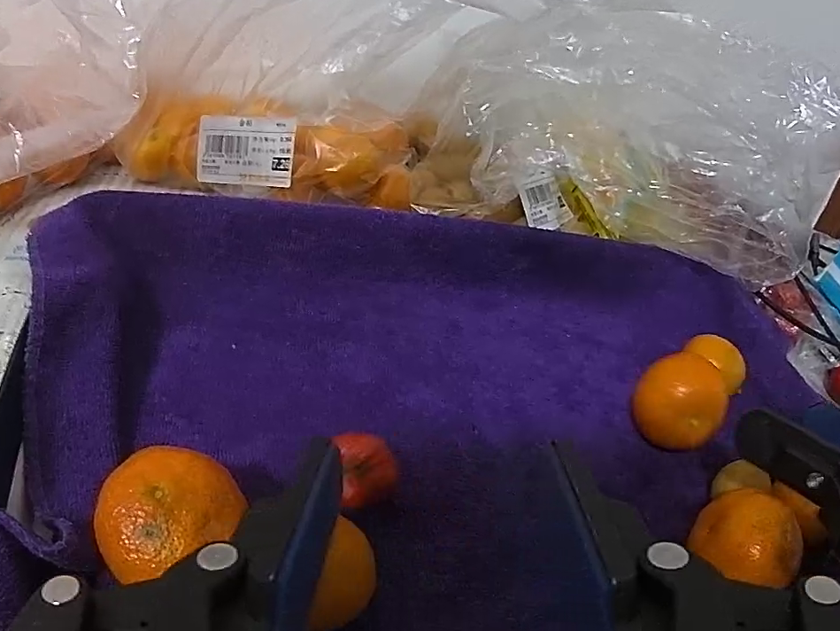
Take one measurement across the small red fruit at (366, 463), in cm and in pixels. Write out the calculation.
Physical span ~ 2.1 cm
Endpoints: (363, 433), (372, 503)
Span in pixels = sqrt((372 - 363)**2 + (503 - 433)**2) = 71 px
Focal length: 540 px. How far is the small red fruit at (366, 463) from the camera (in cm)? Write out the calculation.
Distance from the camera = focal length * physical span / span in pixels = 540 * 2.1 / 71 = 16.0 cm
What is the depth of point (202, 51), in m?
0.188
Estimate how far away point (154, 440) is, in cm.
15.4
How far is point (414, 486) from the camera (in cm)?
17.2
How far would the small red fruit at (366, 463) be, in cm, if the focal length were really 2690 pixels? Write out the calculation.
Distance from the camera = focal length * physical span / span in pixels = 2690 * 2.1 / 71 = 79.6 cm
